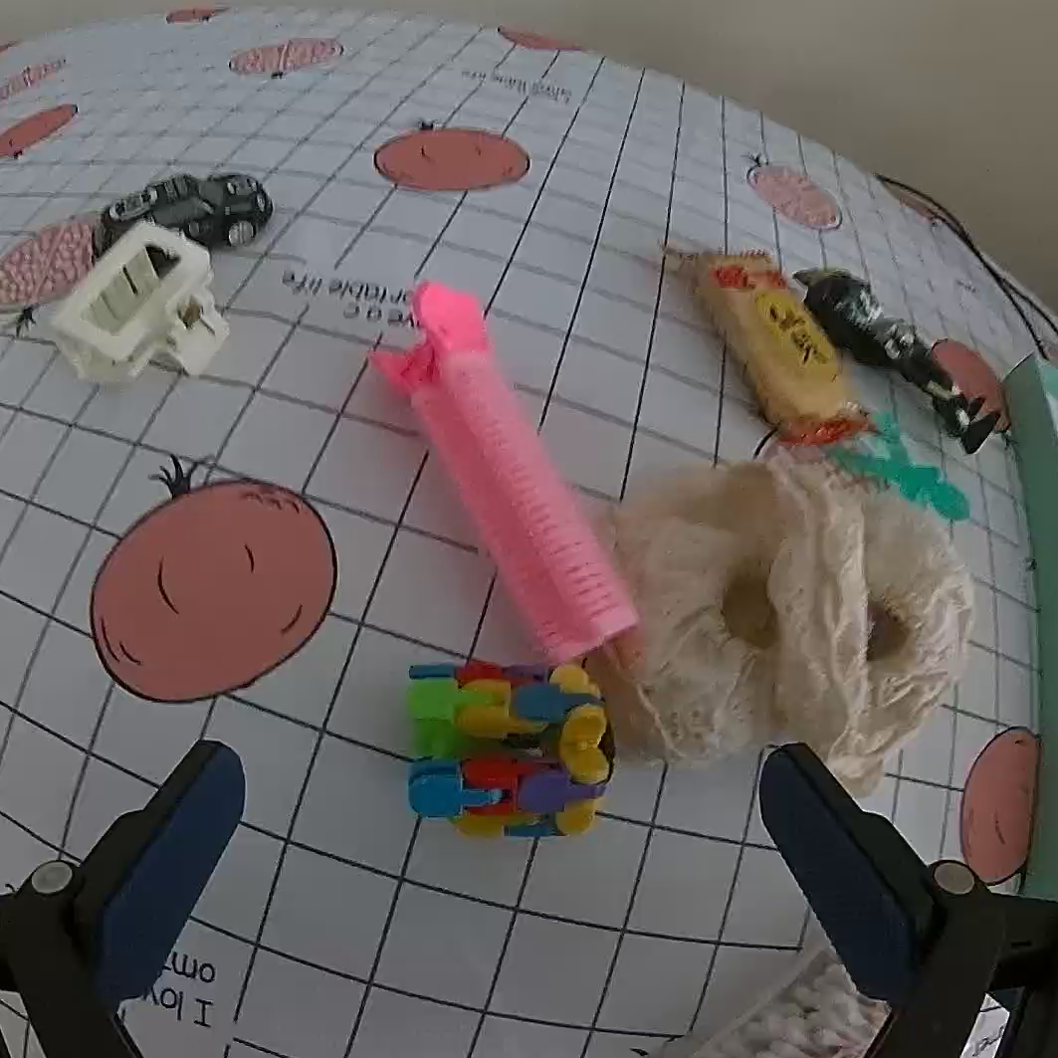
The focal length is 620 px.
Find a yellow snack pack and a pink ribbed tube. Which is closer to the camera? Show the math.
Yellow snack pack: at (776, 342), depth ≈ 18.5 cm
Pink ribbed tube: at (513, 492), depth ≈ 14.6 cm
Compare the depths: 14.6 < 18.5
Answer: pink ribbed tube
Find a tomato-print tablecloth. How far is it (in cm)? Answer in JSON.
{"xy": [5, 447], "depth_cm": 15.5}
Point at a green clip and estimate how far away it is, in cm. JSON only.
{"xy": [906, 477], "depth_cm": 19.0}
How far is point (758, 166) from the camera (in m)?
0.28
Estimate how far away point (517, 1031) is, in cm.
12.4
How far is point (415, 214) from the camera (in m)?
0.21
